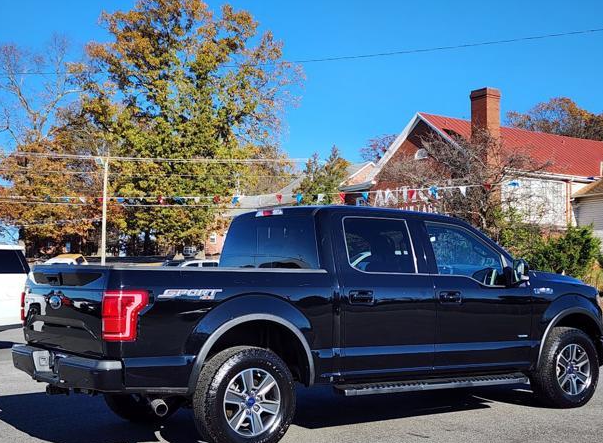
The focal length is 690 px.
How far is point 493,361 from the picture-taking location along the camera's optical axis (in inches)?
266

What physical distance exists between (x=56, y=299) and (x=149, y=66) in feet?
126

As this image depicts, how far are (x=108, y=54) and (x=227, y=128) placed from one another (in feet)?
27.8

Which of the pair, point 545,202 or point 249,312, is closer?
point 249,312

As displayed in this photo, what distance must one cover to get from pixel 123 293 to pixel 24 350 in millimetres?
1492

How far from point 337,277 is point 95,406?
10.8 feet

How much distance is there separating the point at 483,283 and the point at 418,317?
0.95m

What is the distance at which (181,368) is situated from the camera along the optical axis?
5153mm

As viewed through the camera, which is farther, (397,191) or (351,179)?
(351,179)

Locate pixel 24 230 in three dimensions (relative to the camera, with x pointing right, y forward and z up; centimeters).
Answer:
(-1696, 4258, -55)

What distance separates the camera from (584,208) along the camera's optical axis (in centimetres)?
3522

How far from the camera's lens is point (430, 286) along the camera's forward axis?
642cm

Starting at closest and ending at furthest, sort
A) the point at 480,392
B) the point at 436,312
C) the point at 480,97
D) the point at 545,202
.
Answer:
the point at 436,312 < the point at 480,392 < the point at 545,202 < the point at 480,97

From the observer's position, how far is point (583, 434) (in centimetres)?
620

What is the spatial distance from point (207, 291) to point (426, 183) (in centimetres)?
2266

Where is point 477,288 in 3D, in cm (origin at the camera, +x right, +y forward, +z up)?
(171, 673, -65)

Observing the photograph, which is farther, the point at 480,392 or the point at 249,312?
the point at 480,392

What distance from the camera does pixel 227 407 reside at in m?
5.36

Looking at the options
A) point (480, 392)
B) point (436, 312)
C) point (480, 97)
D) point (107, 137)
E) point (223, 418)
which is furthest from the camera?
point (107, 137)

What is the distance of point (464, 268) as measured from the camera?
6864mm

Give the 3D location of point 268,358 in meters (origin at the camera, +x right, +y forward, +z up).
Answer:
(-0.26, 5.50, -1.08)

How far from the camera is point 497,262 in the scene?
279 inches

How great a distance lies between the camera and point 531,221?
25.5m
